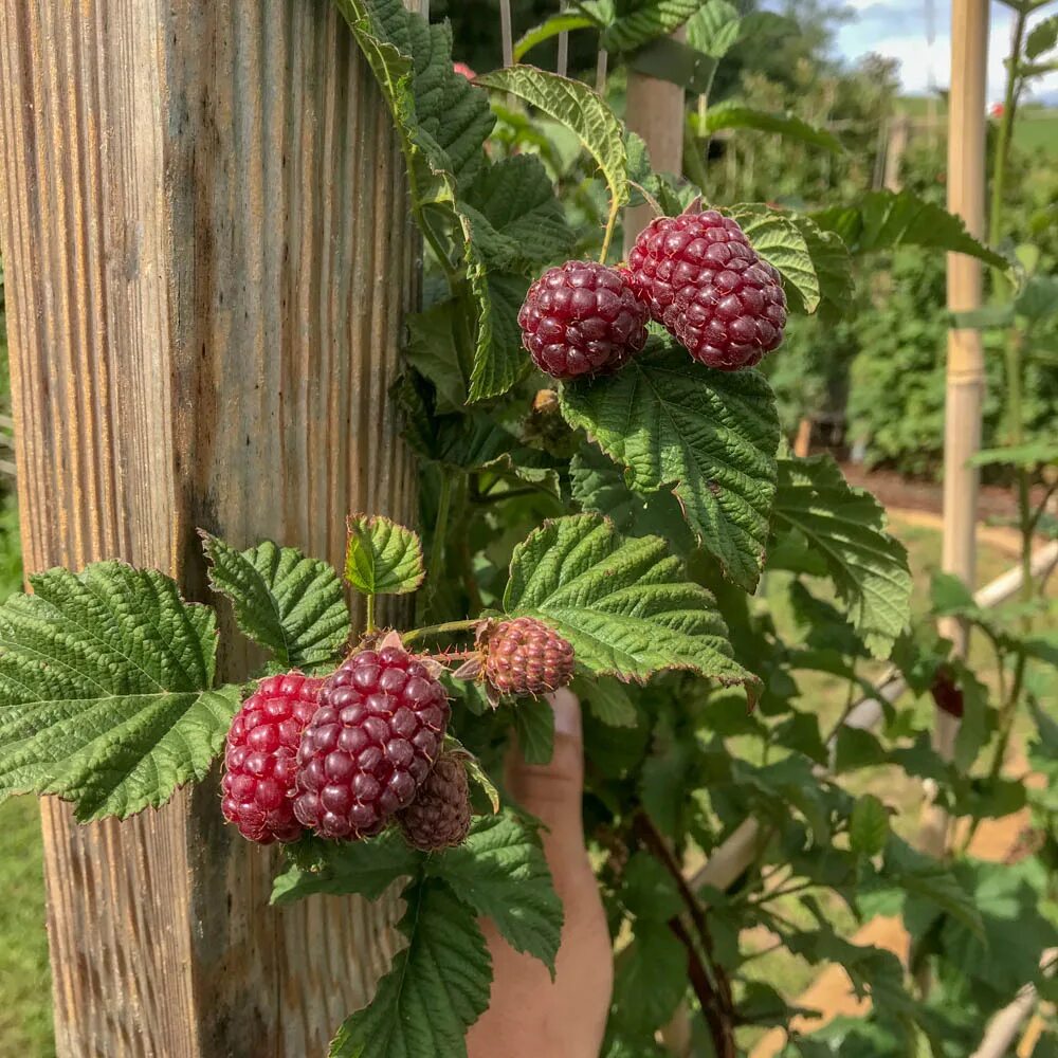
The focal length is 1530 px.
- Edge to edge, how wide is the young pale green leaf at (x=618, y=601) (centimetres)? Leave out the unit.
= 3.0
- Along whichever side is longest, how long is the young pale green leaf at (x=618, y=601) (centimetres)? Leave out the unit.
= 5.6
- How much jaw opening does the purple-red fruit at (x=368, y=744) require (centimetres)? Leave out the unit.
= 2.3
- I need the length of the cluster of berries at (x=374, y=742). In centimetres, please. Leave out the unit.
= 6.9
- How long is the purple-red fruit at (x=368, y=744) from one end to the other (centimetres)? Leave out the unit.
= 3.6
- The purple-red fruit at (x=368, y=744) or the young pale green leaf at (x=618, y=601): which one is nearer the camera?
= purple-red fruit
